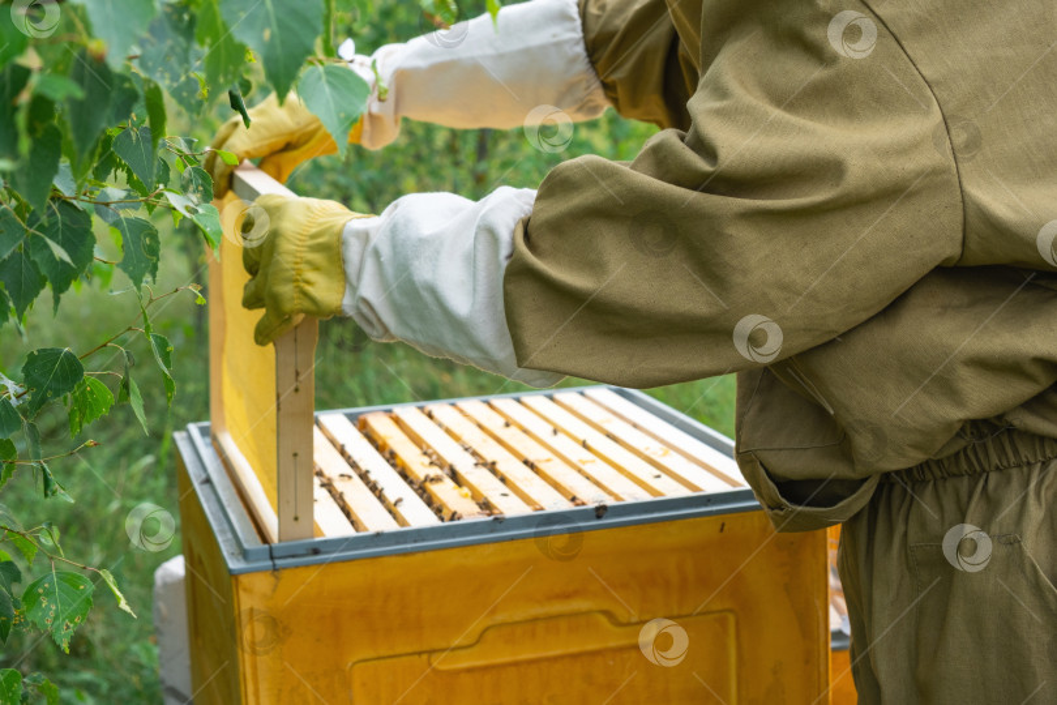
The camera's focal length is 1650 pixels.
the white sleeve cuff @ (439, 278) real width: 0.5 ft
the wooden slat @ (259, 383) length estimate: 1.0 ft
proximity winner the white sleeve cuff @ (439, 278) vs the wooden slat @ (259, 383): the white sleeve cuff
